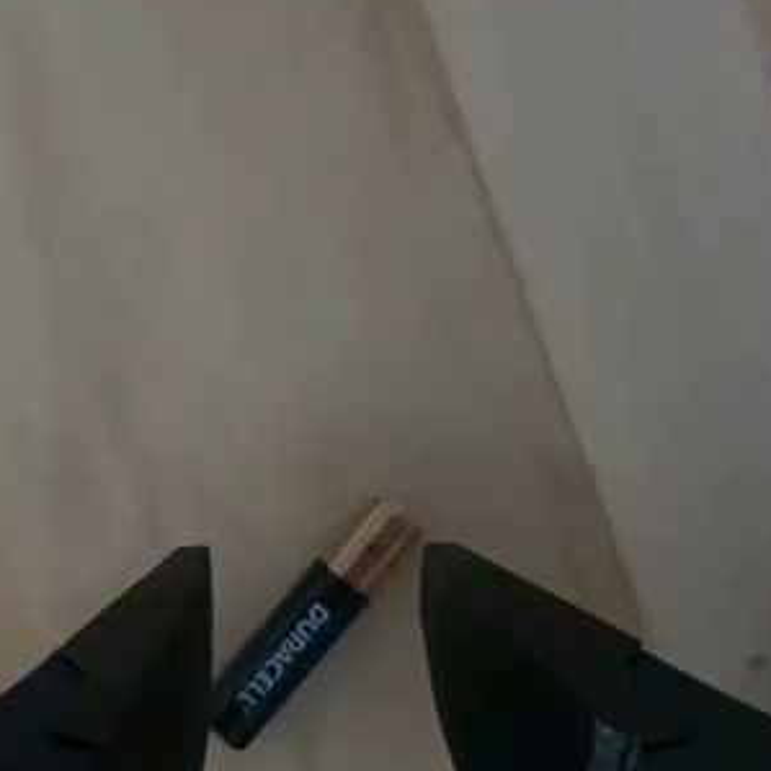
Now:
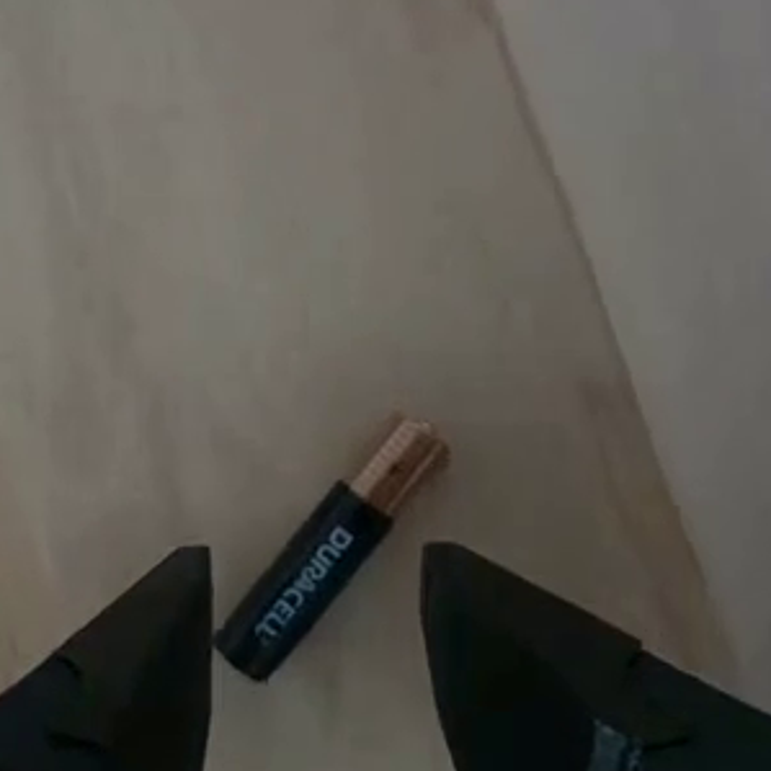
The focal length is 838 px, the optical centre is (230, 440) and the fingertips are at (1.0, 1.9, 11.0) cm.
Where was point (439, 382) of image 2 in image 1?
[411, 464]
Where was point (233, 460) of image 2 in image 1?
[217, 532]
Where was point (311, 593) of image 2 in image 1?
[289, 665]
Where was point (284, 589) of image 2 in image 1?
[265, 660]
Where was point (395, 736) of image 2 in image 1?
out of view
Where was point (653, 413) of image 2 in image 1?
[612, 497]
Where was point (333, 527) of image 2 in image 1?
[312, 602]
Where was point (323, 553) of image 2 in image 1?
[302, 626]
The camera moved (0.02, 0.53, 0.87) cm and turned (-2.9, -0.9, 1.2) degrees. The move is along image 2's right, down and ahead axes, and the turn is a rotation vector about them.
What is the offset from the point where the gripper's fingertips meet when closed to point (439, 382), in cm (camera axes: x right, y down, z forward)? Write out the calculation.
Match in image 1: (411, 464)
Lens distortion: small
Corrected for the turn = (411, 464) rotated by (2.9, 0.9, -1.2) degrees = (425, 418)
Parallax in y = 418 - 382 = 36 px
Pixels from centre = 418 - 440 = -22 px
Depth = (focal length · move down - pixels from centre · move ahead) / parallax = (838 · 0.53 - (-22) · 0.87) / 36 = (444.14 - (-19.14)) / 36 = 463.28 / 36 = 12.9 cm
Right of the camera = (x - centre x) · depth / focal length = (439 - 230) · 12.9 / 838 = 3.2 cm
Down from the camera = (y - centre y) · depth / focal length = (382 - 440) · 12.9 / 838 = -0.9 cm
From the fingertips = (right, down, depth) - fingertips = (3.2, -0.9, 12.9) - (1.0, 1.9, 11.0) = (2.2, -2.8, 1.9) cm
Would the fingertips close on that exact spot? no
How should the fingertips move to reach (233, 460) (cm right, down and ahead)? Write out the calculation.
Match in image 1: (217, 532)
Lens distortion: small
Corrected for the turn = (217, 532) rotated by (2.9, 0.9, -1.2) degrees = (232, 489)
Parallax in y = 489 - 460 = 29 px
Pixels from centre = 489 - 440 = 49 px
Depth = (focal length · move down - pixels from centre · move ahead) / parallax = (838 · 0.53 - 49 · 0.87) / 29 = (444.14 - 42.63) / 29 = 401.51 / 29 = 13.8 cm
Right of the camera = (x - centre x) · depth / focal length = (233 - 230) · 13.8 / 838 = 0.0 cm
Down from the camera = (y - centre y) · depth / focal length = (460 - 440) · 13.8 / 838 = 0.3 cm
From the fingertips = (right, down, depth) - fingertips = (0.0, 0.3, 13.8) - (1.0, 1.9, 11.0) = (-1.0, -1.6, 2.8) cm
Would the fingertips close on that exact spot? no
